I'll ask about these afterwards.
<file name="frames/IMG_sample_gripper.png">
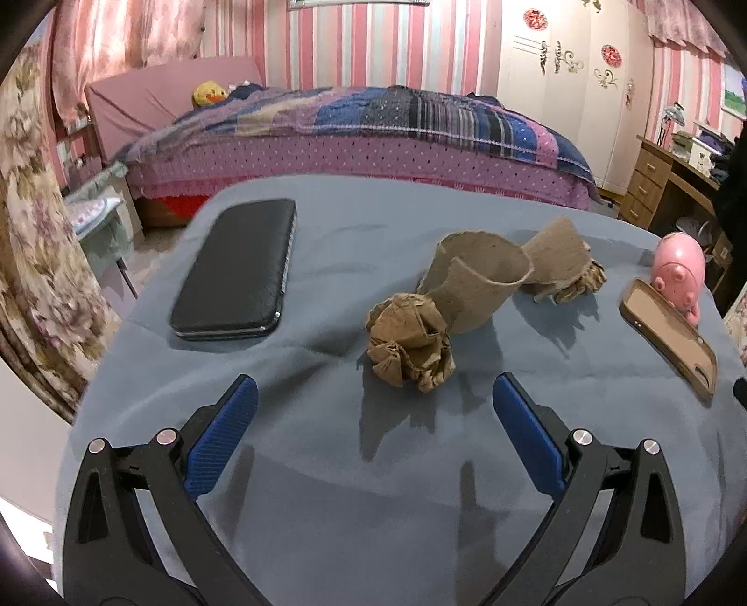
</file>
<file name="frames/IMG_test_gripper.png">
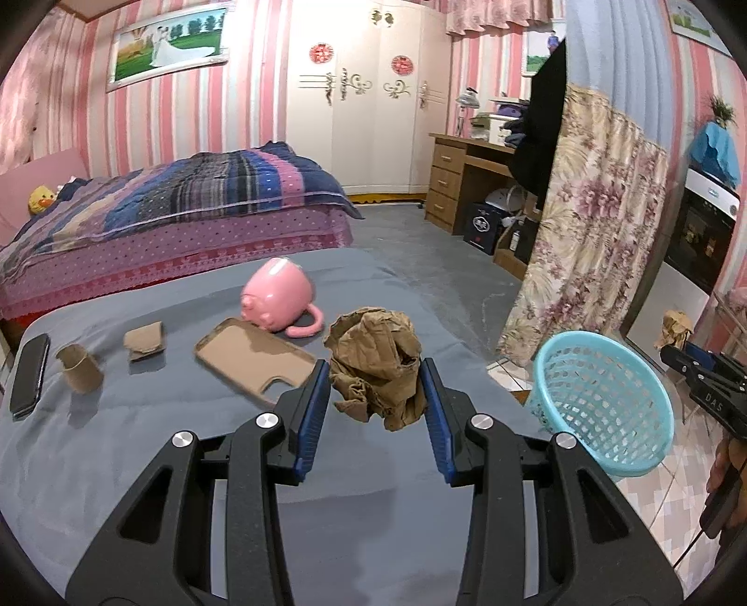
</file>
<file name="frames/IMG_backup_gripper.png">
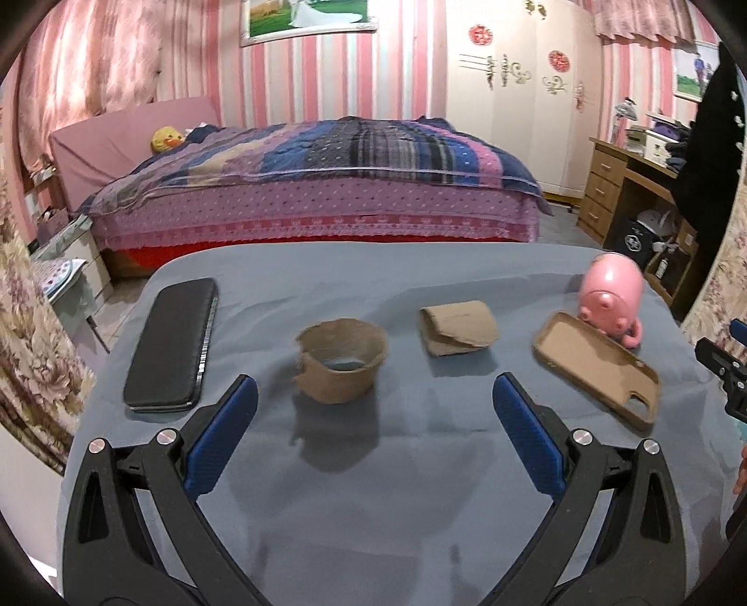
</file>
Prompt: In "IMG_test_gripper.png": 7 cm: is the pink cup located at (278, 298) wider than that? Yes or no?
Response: Yes

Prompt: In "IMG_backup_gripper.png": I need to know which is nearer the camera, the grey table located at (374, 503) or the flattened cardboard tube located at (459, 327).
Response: That's the grey table.

